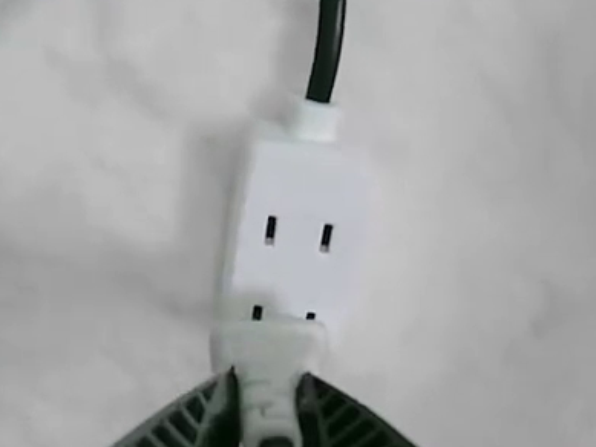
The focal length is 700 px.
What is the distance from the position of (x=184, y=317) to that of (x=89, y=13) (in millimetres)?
76

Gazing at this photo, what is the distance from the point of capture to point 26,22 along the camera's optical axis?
5.78 inches

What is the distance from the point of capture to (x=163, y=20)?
148 mm

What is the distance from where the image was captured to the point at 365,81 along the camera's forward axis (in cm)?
15.5

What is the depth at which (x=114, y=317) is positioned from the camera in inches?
6.90

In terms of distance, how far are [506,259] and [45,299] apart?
115mm

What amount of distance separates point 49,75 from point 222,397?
3.18 inches

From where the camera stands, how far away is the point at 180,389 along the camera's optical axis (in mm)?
185

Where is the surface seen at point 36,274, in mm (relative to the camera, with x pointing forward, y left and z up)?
(169, 64, -13)

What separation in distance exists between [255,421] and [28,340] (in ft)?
0.280

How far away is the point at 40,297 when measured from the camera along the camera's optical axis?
0.563 ft

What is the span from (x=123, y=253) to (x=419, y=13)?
3.45 inches

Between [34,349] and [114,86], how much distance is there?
0.073 metres

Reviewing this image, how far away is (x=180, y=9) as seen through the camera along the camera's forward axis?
0.147m

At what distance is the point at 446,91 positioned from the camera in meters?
0.156

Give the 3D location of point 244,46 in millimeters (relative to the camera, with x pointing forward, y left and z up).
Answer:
(151, 12, 38)

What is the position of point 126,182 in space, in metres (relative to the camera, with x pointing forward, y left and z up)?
(0.162, 0.040, 0.009)

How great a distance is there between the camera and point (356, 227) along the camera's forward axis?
0.546 feet
